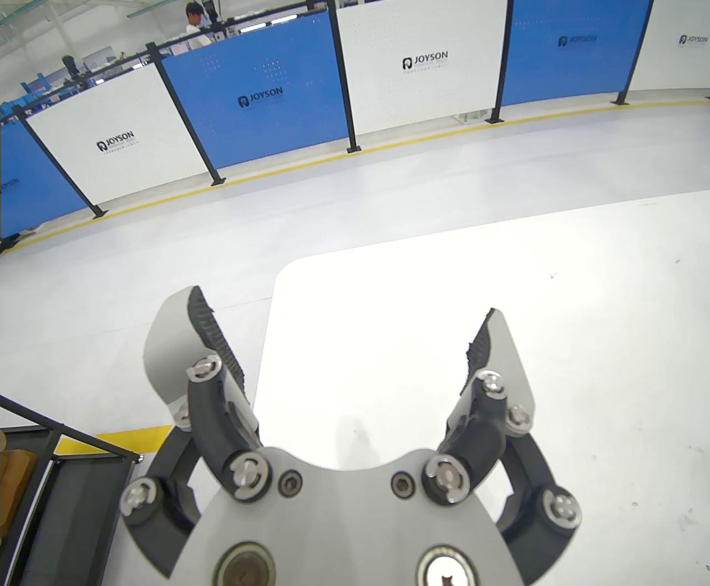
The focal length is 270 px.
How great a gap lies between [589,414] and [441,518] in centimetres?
27.3

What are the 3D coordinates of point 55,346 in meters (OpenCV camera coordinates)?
(-1.670, 0.269, 1.408)

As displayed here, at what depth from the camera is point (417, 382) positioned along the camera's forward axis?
11.00 inches

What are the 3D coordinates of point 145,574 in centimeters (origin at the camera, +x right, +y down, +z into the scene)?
(-61.4, 84.0, 71.2)

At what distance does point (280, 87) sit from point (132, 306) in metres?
2.145

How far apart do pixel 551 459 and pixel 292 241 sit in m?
1.652

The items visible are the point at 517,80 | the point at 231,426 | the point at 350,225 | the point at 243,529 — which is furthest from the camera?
the point at 517,80

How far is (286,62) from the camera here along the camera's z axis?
2129 mm

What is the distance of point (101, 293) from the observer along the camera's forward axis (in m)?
1.671

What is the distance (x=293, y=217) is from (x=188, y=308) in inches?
76.02

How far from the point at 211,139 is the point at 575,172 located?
2.997m

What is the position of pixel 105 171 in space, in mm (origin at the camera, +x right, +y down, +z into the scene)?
(-2291, -1217, 2372)

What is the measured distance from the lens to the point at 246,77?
7.070 ft

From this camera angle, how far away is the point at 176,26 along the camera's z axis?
3038 millimetres

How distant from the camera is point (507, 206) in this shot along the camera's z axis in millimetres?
1597

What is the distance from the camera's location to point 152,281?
1660mm

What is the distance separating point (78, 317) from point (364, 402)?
2104mm

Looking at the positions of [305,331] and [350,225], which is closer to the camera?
[305,331]

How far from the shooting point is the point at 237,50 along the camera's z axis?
6.625 ft

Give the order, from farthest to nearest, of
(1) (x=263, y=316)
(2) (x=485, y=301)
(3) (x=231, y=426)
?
(1) (x=263, y=316)
(2) (x=485, y=301)
(3) (x=231, y=426)

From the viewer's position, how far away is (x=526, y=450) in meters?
0.079

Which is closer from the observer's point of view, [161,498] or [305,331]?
[161,498]

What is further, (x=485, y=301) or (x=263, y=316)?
(x=263, y=316)
